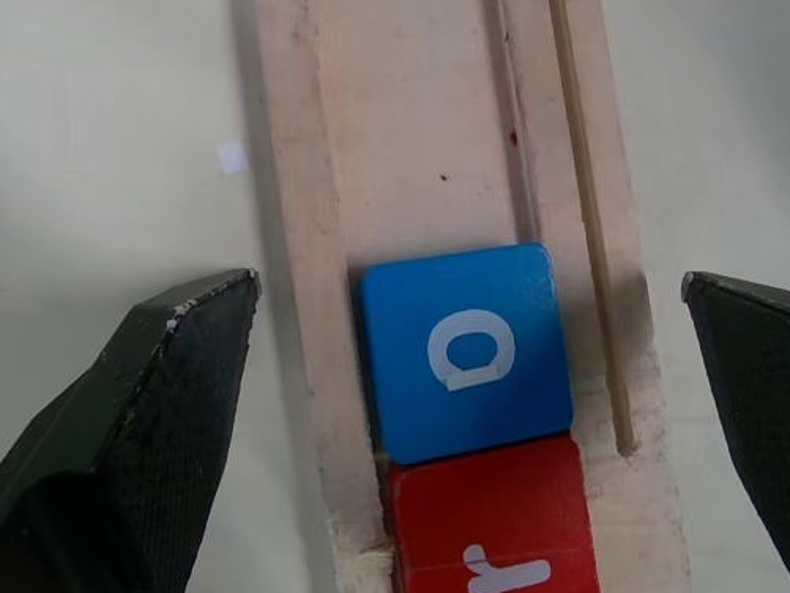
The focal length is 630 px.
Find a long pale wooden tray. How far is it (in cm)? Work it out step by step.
Pixel: (439, 71)
Edge pixels: (292, 269), (632, 219)
Size in the image = √((632 - 292)² + (269 - 219)²) = 344 px
Actual size ≈ 5.9 cm
Distance from the camera = focal length · actual size / size in the image = 630 · 5.9 / 344 = 10.8 cm
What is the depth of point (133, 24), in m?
0.10
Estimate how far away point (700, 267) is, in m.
0.12
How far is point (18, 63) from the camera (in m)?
0.10
